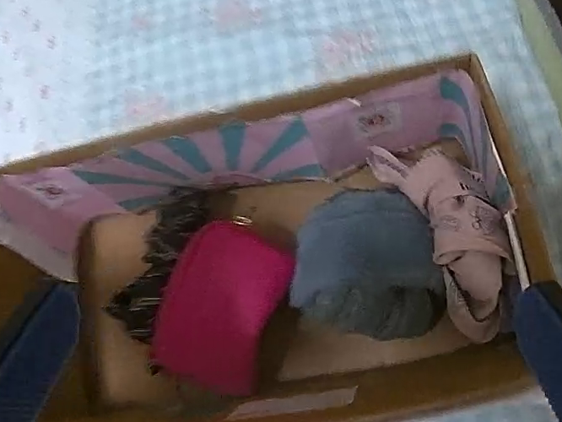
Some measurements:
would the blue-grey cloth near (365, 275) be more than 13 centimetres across nope
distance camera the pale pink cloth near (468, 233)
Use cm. I'd estimate 24.3 centimetres.
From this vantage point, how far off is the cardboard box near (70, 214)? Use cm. I'd estimate 35.1 centimetres.
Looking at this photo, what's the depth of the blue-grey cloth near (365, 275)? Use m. I'd say 0.263 metres.
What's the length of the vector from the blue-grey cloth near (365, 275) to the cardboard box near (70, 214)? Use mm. Close to 219 millimetres.
